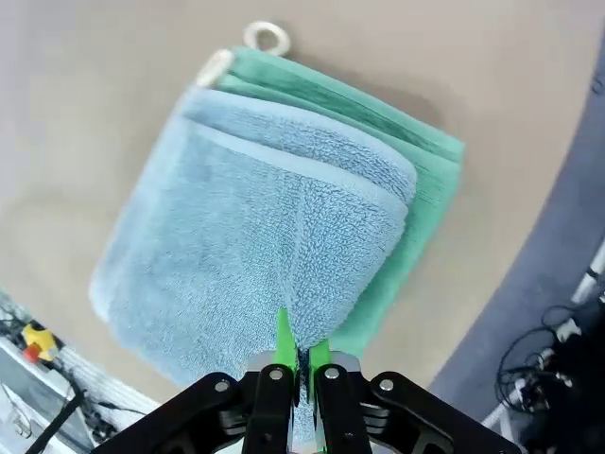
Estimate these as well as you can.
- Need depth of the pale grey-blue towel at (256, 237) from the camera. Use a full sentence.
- Along the camera's viewing axis, the pale grey-blue towel at (256, 237) is 16.9 centimetres out.
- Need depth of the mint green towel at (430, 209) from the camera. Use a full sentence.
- Along the camera's viewing axis, the mint green towel at (430, 209) is 19.0 centimetres out.
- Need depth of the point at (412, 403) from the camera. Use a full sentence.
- Along the camera's viewing axis, the point at (412, 403) is 8.7 centimetres out.
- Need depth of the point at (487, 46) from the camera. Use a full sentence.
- Along the camera's viewing axis, the point at (487, 46) is 17.4 centimetres out.
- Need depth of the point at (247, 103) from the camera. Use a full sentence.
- Along the camera's viewing axis, the point at (247, 103) is 17.8 centimetres out.
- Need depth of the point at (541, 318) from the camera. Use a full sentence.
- Along the camera's viewing axis, the point at (541, 318) is 115.8 centimetres out.
